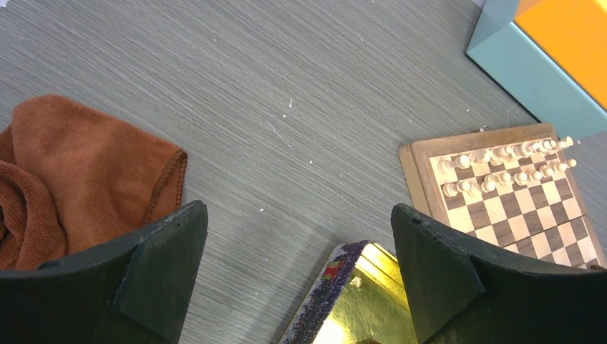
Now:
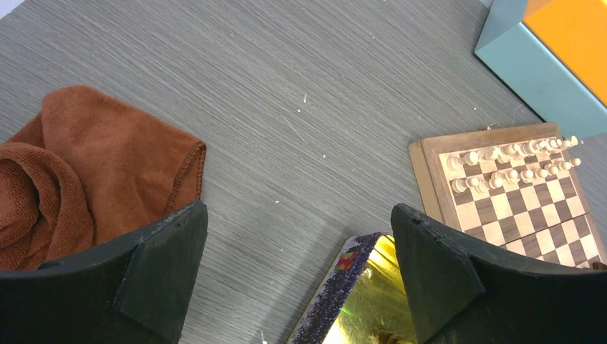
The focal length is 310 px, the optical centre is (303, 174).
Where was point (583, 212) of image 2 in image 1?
[579, 214]
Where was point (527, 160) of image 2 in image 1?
[521, 161]
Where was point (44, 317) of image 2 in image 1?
on the gripper
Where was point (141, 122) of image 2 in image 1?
[117, 131]
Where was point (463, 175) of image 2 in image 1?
[455, 179]
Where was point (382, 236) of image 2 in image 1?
[369, 244]
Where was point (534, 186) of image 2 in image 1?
[529, 188]
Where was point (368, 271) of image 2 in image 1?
[356, 279]
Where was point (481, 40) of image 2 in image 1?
[473, 40]
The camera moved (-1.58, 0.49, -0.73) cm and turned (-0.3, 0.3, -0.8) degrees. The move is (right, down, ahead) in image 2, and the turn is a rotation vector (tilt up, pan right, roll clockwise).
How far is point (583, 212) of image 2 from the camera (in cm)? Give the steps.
Match in image 1: (579, 214)
Lens distortion: small
With the camera's turn undone = (579, 214) rotated by (0.3, -0.3, 0.8) degrees = (575, 216)
Shift in x = 575 - 583 = -8 px, too small to triangulate
Estimated depth ≈ 44.4 cm
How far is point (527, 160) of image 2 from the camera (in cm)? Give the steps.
Match in image 1: (521, 161)
Lens distortion: small
With the camera's turn undone = (521, 161) rotated by (0.3, -0.3, 0.8) degrees = (519, 162)
Shift in x = 519 - 527 = -8 px, too small to triangulate
Estimated depth ≈ 42.3 cm
